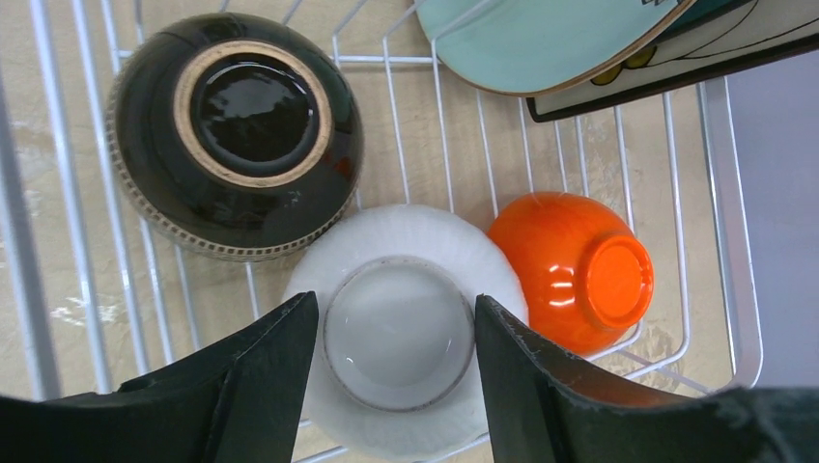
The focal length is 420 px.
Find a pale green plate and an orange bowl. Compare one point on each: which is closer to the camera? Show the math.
Pale green plate: pixel (536, 45), depth ≈ 20.1 cm
Orange bowl: pixel (576, 253), depth ≈ 22.4 cm
Depths: 20.1 < 22.4
Closer: pale green plate
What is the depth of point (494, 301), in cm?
13.3
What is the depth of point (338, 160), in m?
0.165
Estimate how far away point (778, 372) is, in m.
0.419
